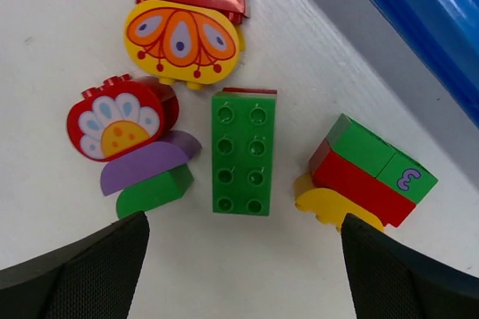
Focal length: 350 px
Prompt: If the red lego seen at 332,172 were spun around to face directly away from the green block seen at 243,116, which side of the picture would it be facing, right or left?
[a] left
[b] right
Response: [b]

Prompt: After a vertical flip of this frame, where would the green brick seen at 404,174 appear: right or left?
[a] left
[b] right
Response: [b]

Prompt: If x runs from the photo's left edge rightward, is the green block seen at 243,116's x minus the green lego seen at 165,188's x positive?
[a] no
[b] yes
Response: [b]

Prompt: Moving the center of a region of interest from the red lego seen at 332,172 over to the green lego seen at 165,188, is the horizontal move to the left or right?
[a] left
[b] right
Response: [a]

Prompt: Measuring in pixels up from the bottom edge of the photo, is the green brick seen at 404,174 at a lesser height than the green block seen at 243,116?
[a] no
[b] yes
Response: [b]

